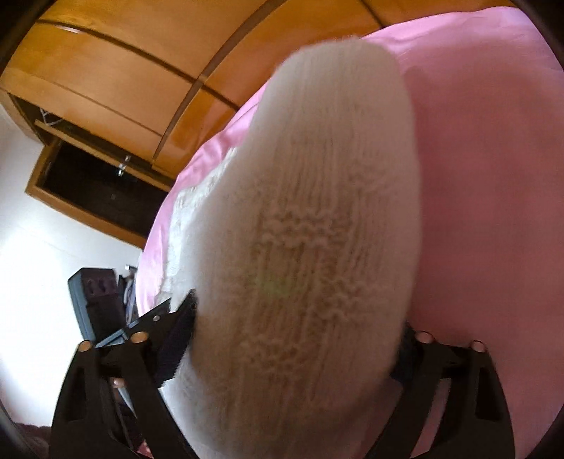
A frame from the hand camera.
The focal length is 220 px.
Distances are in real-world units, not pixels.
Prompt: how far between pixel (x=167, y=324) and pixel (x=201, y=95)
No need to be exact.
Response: 566 millimeters

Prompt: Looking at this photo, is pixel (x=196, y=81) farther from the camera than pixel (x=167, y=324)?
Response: yes

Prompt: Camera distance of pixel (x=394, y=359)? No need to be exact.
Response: 72 millimeters

